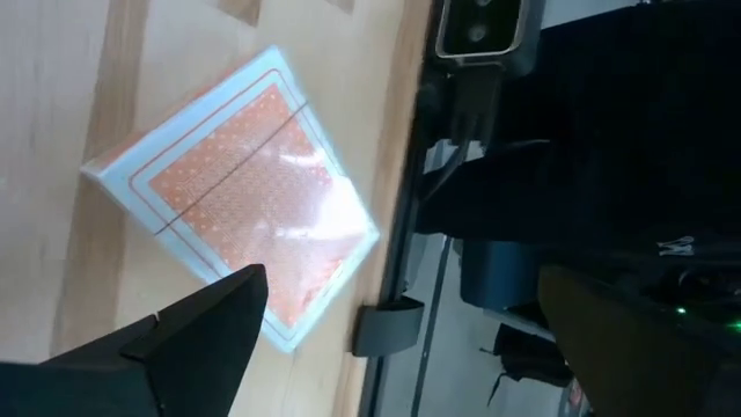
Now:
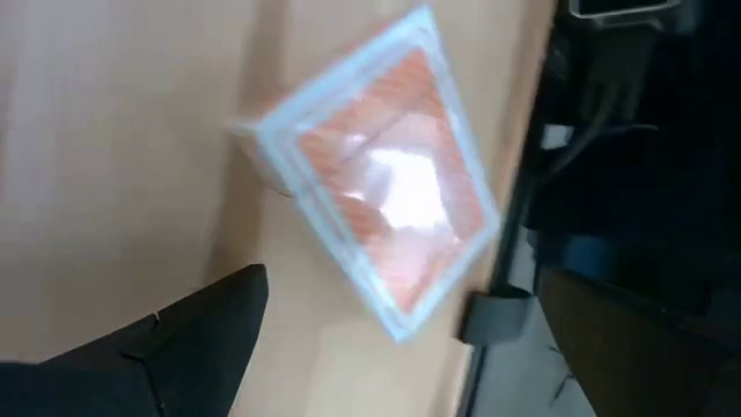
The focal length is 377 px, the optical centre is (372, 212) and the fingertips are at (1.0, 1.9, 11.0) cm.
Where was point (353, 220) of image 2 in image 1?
[219, 248]
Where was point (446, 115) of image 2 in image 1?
[310, 146]
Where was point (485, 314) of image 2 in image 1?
[378, 326]
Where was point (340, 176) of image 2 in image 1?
[200, 210]
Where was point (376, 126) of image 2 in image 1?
[234, 162]
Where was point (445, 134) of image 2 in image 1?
[310, 164]
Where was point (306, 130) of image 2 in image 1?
[158, 171]
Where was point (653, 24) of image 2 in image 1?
[499, 65]
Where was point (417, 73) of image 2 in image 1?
[274, 110]
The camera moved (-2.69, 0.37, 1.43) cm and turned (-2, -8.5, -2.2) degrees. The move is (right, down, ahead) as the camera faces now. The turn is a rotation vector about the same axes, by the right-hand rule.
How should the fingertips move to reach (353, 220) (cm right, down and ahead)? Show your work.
Same point in image 1: (219, 248)
Lens distortion: small
With the camera's turn undone = (219, 248) rotated by (2, 8.5, 2.2) degrees = (280, 229)
Parallax in x = 280 - 353 = -73 px
Pixels from centre = 280 - 372 = -92 px
Depth = (focal length · move right - pixels from centre · move ahead) / parallax = (377 · (-2.69) - (-92) · 1.43) / (-73) = (-1014.13 - (-131.56)) / (-73) = -882.57 / (-73) = 12.1 cm
Right of the camera = (x - centre x) · depth / focal length = (353 - 372) · 12.1 / 377 = -0.6 cm
Down from the camera = (y - centre y) · depth / focal length = (220 - 212) · 12.1 / 377 = 0.3 cm
From the fingertips = (right, down, depth) - fingertips = (-0.6, 0.3, 12.1) - (1.0, 1.9, 11.0) = (-1.6, -1.6, 1.1) cm
If I closed now, would that point be between the fingertips? no
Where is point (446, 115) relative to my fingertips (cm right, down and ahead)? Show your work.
Same point in image 1: (310, 146)
Lens distortion: small
With the camera's turn undone = (310, 146) rotated by (2, 8.5, 2.2) degrees = (369, 132)
Parallax in x = 369 - 446 = -77 px
Pixels from centre = 369 - 372 = -3 px
Depth = (focal length · move right - pixels from centre · move ahead) / parallax = (377 · (-2.69) - (-3) · 1.43) / (-77) = (-1014.13 - (-4.29)) / (-77) = -1009.84 / (-77) = 13.1 cm
Right of the camera = (x - centre x) · depth / focal length = (446 - 372) · 13.1 / 377 = 2.6 cm
Down from the camera = (y - centre y) · depth / focal length = (115 - 212) · 13.1 / 377 = -3.4 cm
From the fingertips = (right, down, depth) - fingertips = (2.6, -3.4, 13.1) - (1.0, 1.9, 11.0) = (1.6, -5.3, 2.1) cm
If I closed now, would that point be between the fingertips? no
